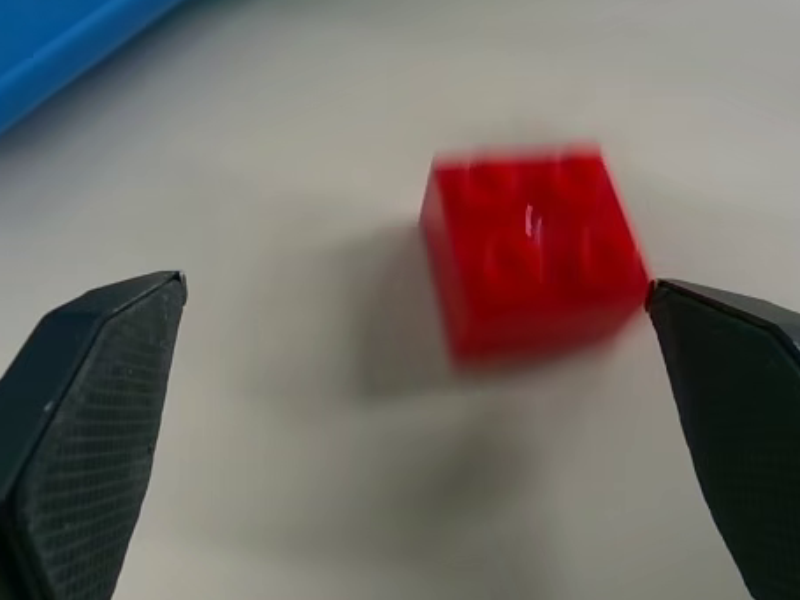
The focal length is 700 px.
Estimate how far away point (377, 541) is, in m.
0.109
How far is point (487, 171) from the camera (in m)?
0.123
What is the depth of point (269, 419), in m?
0.119
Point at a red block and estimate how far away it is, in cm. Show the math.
Position in the image: (533, 248)
Endpoints: (432, 272), (631, 226)
Apparent size = sqrt((631 - 432)^2 + (272 - 226)^2) = 204 px
Actual size ≈ 3.6 cm
Distance from the camera = focal length * actual size / apparent size = 700 * 3.6 / 204 = 12.4 cm
